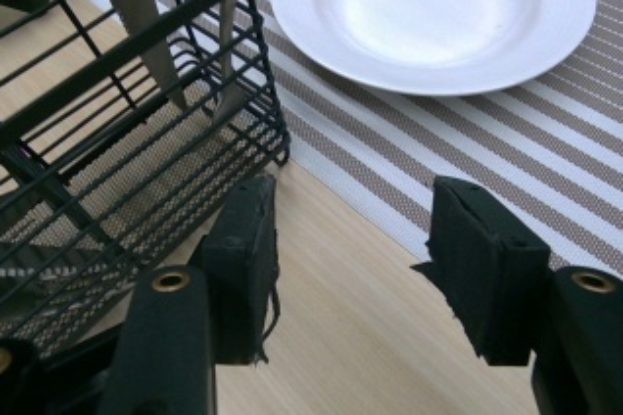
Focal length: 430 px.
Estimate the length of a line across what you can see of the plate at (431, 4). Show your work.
True size ≈ 19.0 cm
Opposite edges: (279, 20), (592, 20)
Size in pixels = 592 − 279 = 313 px
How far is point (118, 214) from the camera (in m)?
0.240
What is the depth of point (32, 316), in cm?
17.9
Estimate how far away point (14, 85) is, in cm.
30.6
